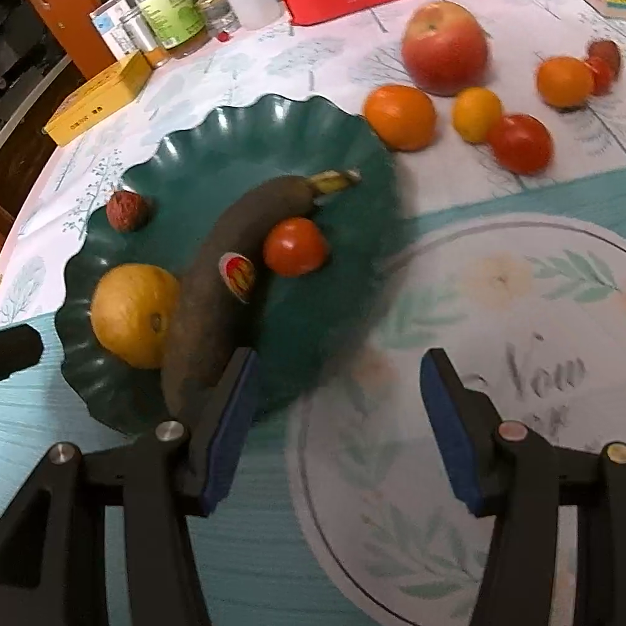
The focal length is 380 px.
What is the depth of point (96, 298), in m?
0.167
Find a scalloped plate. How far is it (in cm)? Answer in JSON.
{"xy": [207, 165], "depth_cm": 27.5}
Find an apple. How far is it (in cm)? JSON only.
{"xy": [444, 47], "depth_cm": 21.5}
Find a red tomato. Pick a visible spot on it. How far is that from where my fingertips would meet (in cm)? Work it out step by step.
Where the fingertips would meet: pixel (343, 362), depth ~ 12.9 cm
Red tomato: pixel (294, 248), depth ~ 17.9 cm
Ahead = object depth - fingertip depth = 17.9 - 12.9 = 5.0 cm
Right of the fingertips ~ -2.3 cm
Down from the fingertips ~ -4.1 cm
Distance = sqrt(ahead**2 + right**2 + down**2) = sqrt(5.0**2 + (-2.3)**2 + (-4.1)**2) = 6.9 cm
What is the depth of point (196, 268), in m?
0.175
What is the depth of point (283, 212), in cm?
19.6
